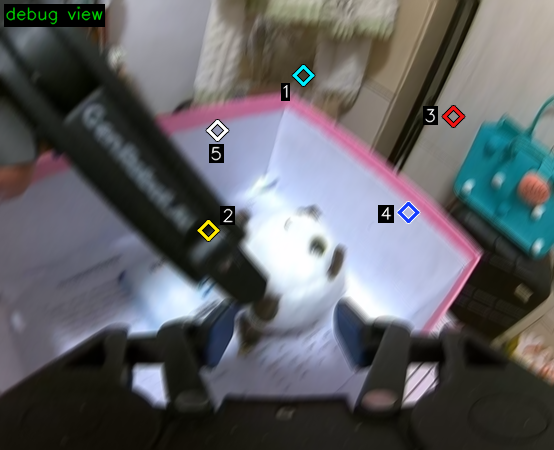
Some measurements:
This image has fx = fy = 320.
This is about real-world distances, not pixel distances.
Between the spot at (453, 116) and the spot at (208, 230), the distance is 34.8 in.
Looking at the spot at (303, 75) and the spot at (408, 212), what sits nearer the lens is the spot at (408, 212).
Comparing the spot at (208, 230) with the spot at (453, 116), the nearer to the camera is the spot at (208, 230).
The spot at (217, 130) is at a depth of 9.0 in.
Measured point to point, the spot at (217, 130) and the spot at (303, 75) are 40.6 in apart.
